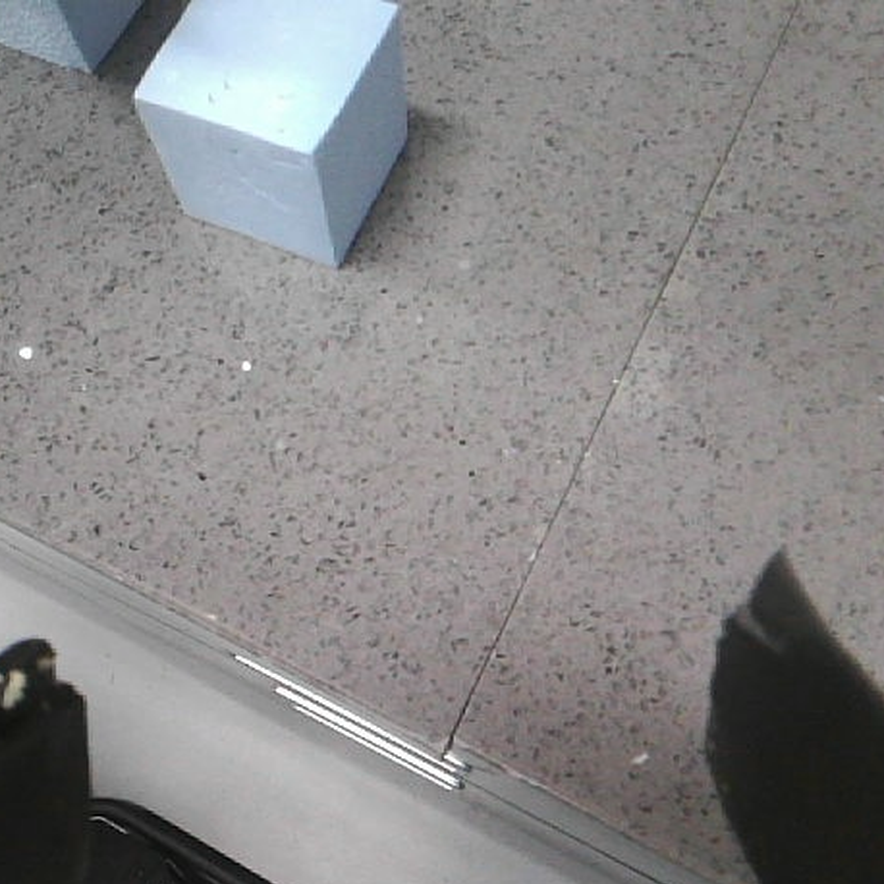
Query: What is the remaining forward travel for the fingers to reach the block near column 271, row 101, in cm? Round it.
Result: 19 cm or so.
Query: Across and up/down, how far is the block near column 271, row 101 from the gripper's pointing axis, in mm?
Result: Move 33 mm to the left and 66 mm up.
